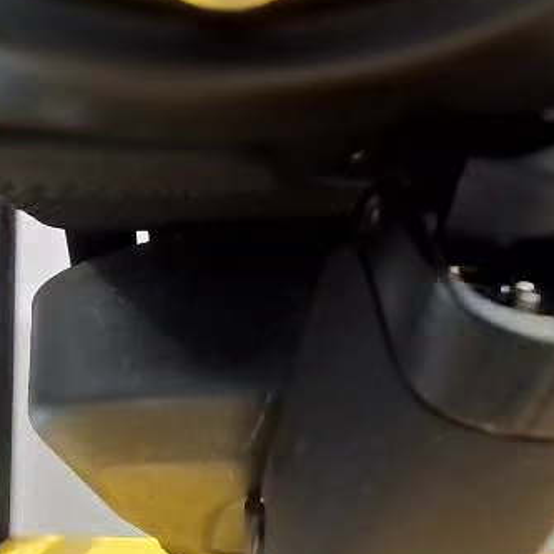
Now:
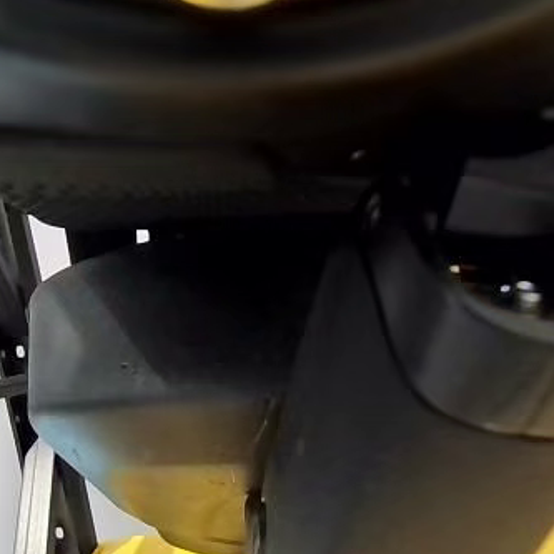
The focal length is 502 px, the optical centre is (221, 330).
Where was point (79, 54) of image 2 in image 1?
on the gripper
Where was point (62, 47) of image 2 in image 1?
on the gripper
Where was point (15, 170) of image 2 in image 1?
on the gripper
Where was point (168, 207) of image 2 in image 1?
on the gripper
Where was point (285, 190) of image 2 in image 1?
on the gripper
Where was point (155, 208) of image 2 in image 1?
on the gripper
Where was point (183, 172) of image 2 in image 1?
on the gripper
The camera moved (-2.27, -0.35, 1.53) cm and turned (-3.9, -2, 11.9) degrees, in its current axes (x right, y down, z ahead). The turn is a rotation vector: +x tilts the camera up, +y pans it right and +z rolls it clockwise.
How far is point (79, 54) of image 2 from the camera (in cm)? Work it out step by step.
Match in image 1: it moves with the camera, so can't triangulate
Estimated depth ≈ 4.8 cm
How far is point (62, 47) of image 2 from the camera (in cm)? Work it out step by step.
Match in image 1: it moves with the camera, so can't triangulate
Estimated depth ≈ 4.8 cm
